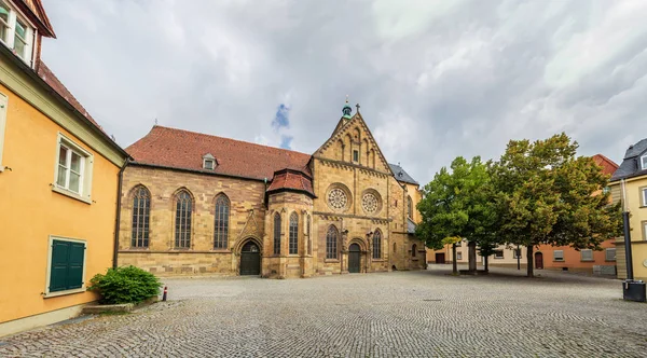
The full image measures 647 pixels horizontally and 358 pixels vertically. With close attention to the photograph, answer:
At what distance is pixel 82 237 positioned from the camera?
1022 centimetres

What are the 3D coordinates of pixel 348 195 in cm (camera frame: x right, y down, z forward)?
(236, 156, 3241)

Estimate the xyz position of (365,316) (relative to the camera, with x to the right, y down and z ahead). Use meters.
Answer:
(1.25, 4.13, 10.47)

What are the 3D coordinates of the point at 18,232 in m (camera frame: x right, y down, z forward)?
(-6.57, 1.15, 7.51)

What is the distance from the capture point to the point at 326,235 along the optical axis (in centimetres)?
3017

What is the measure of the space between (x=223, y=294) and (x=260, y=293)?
1662 millimetres

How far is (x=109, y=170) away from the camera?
12141 millimetres

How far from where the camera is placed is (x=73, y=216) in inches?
382

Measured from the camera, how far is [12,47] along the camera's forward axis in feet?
26.1

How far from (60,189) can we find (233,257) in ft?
64.8

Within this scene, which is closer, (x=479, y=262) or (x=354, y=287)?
(x=354, y=287)

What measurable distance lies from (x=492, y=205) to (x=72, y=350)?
80.1ft

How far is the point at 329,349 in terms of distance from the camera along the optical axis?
687 centimetres

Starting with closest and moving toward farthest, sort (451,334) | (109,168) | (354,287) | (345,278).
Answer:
(451,334), (109,168), (354,287), (345,278)

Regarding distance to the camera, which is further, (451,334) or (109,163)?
(109,163)

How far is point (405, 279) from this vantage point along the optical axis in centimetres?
2433

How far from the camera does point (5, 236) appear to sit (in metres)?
7.11

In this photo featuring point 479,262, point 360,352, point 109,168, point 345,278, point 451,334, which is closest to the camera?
point 360,352

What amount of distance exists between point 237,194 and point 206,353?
22931 mm

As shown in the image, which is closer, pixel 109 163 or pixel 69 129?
pixel 69 129

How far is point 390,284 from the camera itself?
21.1 metres

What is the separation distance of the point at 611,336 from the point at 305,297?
10478 mm

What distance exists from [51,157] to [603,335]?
13.9 meters
